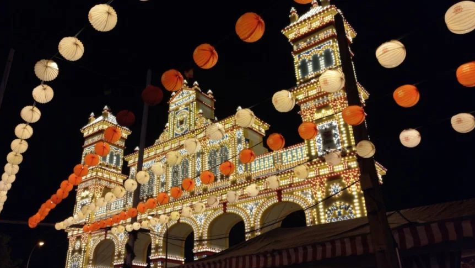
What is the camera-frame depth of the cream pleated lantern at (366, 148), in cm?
482.8
